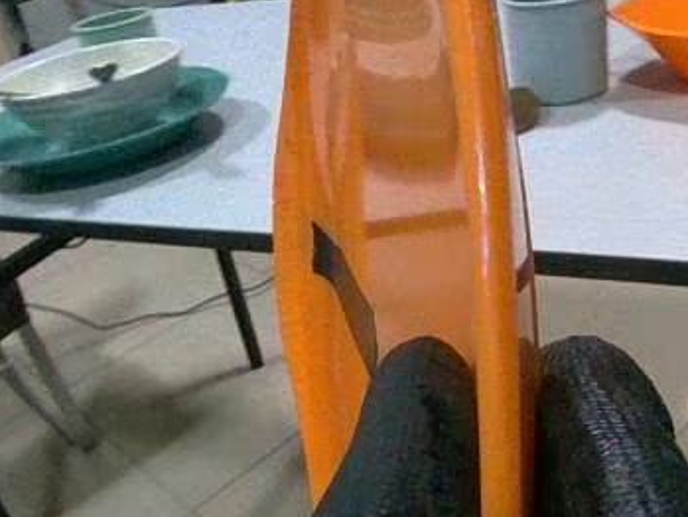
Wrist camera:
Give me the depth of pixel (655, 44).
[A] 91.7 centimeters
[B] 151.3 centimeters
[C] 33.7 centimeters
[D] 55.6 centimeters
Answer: [D]
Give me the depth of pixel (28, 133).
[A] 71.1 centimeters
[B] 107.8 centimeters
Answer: [A]
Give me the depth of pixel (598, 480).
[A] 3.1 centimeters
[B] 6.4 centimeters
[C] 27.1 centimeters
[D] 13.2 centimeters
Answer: [B]
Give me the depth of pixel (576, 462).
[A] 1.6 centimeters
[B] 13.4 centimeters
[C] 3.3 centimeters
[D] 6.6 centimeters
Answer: [D]
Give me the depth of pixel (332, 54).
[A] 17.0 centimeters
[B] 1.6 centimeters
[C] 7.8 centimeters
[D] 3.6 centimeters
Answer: [A]
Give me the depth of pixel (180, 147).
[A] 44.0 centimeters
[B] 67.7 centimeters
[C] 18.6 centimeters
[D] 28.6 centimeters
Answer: [B]
